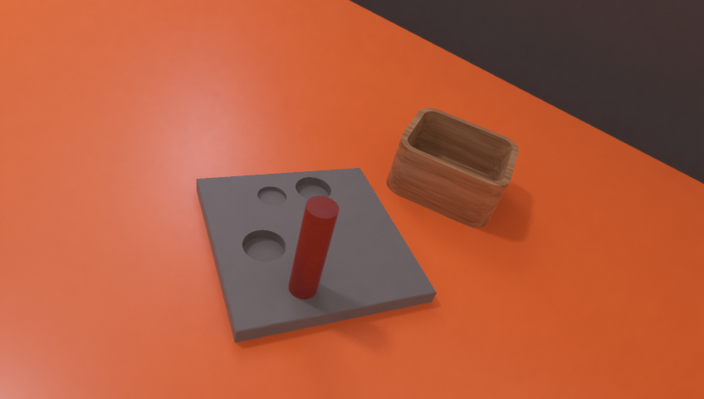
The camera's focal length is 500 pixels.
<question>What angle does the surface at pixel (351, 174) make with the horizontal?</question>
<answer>0°</answer>
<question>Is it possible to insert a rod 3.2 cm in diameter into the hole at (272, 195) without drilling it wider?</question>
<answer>No</answer>
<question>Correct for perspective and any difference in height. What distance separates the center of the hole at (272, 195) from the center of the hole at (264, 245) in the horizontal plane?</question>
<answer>4.2 cm</answer>
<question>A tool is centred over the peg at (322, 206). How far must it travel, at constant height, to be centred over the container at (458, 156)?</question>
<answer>15.6 cm</answer>
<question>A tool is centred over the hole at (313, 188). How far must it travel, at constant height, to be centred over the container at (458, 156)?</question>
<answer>10.5 cm</answer>
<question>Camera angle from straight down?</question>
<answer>51°</answer>
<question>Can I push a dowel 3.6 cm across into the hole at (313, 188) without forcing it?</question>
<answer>No</answer>
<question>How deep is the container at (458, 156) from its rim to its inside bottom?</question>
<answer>3.3 cm</answer>
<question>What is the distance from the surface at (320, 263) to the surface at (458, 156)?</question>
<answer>18.9 cm</answer>
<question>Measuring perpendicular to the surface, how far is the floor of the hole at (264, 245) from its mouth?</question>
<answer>0.6 cm</answer>
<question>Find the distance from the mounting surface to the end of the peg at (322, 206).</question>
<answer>5.6 cm</answer>
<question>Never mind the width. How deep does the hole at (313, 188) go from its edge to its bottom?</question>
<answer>0.6 cm</answer>
